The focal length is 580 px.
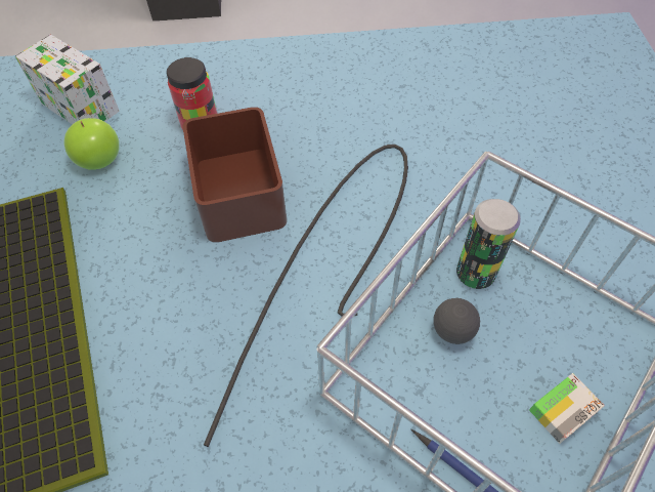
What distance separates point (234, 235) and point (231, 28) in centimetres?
146.9

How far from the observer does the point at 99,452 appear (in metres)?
0.649

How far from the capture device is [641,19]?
2053 mm

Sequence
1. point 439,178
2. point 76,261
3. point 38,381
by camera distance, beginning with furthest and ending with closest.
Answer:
1. point 439,178
2. point 76,261
3. point 38,381

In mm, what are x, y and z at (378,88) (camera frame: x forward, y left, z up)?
(994, -87, 270)

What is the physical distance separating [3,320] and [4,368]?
0.068 m

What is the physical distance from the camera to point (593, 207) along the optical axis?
2.212 feet

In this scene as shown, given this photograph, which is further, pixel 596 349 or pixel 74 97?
pixel 74 97

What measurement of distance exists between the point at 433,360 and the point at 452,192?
0.684 ft

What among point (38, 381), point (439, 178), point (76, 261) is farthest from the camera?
point (439, 178)

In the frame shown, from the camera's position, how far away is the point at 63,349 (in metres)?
0.719

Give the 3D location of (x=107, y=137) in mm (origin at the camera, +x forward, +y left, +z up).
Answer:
(860, 326, 160)

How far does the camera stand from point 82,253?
81.4 centimetres

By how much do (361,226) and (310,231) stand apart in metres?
0.074

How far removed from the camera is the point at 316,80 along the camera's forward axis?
1.008 meters

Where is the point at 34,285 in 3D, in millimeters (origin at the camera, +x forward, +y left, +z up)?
(767, 388, -52)

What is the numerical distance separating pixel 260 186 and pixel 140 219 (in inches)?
7.14

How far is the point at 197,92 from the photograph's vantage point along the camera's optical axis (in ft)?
2.828

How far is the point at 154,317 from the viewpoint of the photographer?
0.757 meters

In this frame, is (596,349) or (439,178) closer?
(596,349)

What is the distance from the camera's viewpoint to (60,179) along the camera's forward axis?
890 mm

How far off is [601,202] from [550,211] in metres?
0.183
